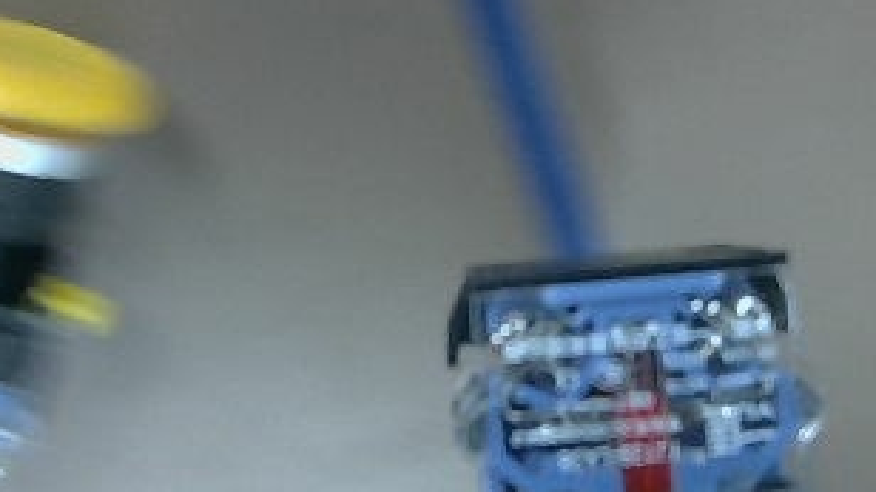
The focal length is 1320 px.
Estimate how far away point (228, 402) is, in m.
0.258
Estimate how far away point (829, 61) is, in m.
0.258
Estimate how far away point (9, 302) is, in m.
0.237
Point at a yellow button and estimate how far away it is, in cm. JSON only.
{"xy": [12, 72], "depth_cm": 22.5}
